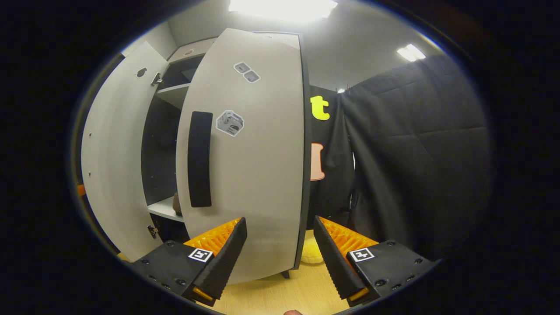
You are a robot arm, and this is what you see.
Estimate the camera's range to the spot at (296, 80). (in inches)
~11.3in
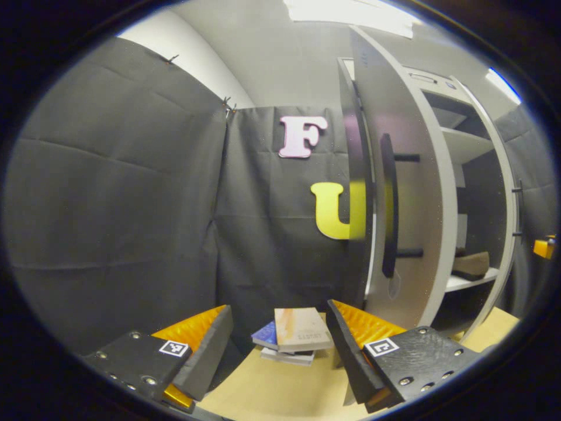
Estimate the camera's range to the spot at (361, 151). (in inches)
~15.7in
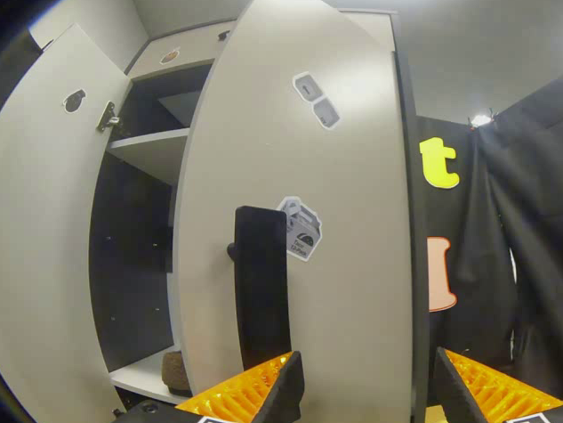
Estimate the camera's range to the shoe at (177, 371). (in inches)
~13.0in
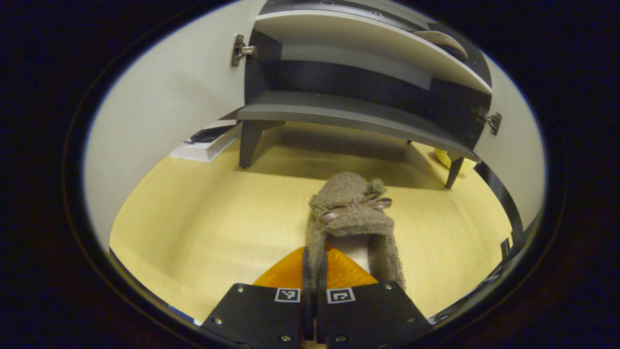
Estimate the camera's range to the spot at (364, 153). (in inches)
~13.3in
